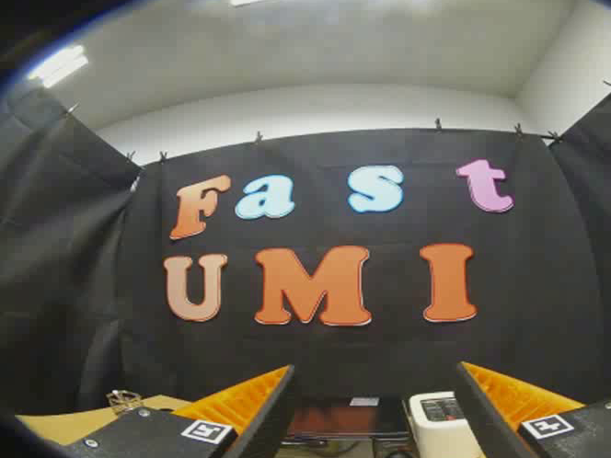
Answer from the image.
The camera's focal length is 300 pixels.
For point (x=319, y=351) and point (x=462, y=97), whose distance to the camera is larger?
Of point (x=319, y=351) and point (x=462, y=97), the one with the larger depth is point (x=462, y=97).
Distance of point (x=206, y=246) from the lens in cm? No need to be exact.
Point (x=206, y=246) sits 117 cm from the camera.
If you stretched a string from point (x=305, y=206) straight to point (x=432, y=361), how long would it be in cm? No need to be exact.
Measured point to point, point (x=305, y=206) and point (x=432, y=361) are 77 cm apart.
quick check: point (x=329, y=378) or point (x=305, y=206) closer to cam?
Out of point (x=329, y=378) and point (x=305, y=206), closest to the camera is point (x=329, y=378).
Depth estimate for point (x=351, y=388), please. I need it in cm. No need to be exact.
Point (x=351, y=388) has a depth from the camera of 82 cm.
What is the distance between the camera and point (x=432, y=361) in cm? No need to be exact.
The camera sees point (x=432, y=361) at a depth of 79 cm.
